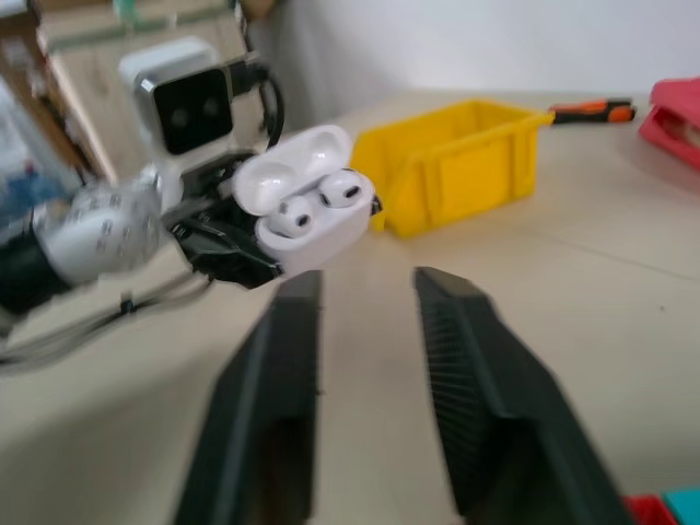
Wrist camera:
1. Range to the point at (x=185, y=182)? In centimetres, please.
23.9
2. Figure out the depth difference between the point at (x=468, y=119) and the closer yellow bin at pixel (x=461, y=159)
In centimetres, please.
12.1
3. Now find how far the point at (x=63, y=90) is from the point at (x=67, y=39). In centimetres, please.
9.4
